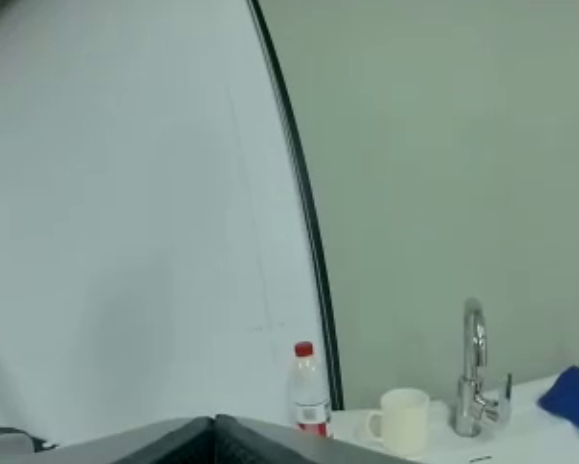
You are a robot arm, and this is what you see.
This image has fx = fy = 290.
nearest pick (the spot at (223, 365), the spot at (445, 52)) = spot at (223, 365)
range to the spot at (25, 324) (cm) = 71.5
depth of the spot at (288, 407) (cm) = 59.1
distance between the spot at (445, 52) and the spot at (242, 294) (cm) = 92.6
